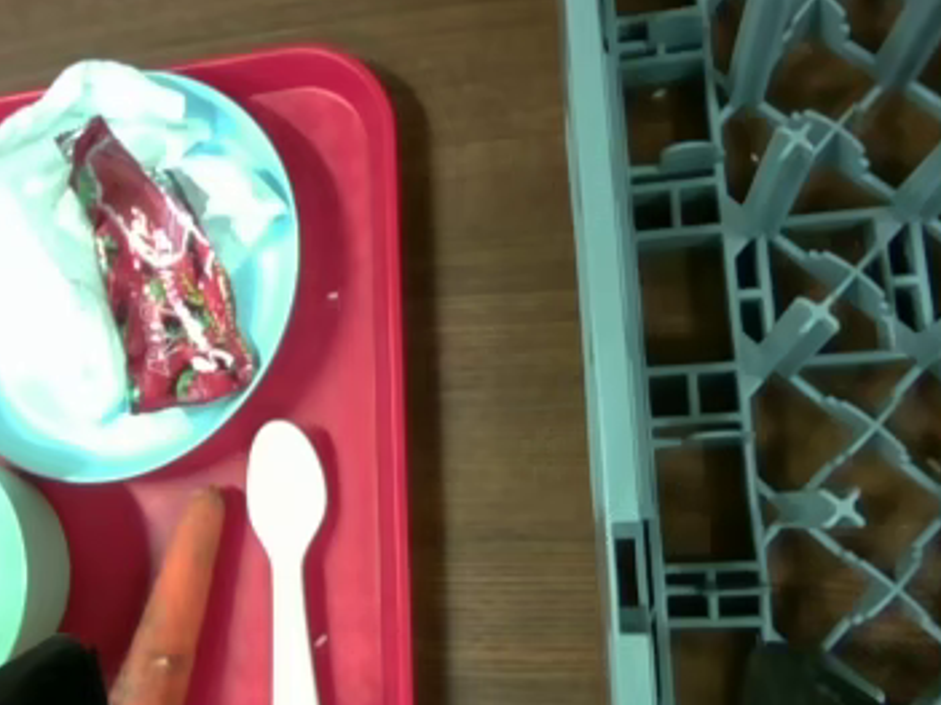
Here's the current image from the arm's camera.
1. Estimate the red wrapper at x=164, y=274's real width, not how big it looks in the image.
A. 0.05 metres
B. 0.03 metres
A
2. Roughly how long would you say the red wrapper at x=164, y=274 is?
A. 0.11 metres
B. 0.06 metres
A
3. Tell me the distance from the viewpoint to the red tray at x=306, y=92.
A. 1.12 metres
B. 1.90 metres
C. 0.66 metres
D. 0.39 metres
D
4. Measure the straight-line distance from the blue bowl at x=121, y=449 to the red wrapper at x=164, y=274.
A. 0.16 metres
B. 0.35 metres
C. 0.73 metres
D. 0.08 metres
D
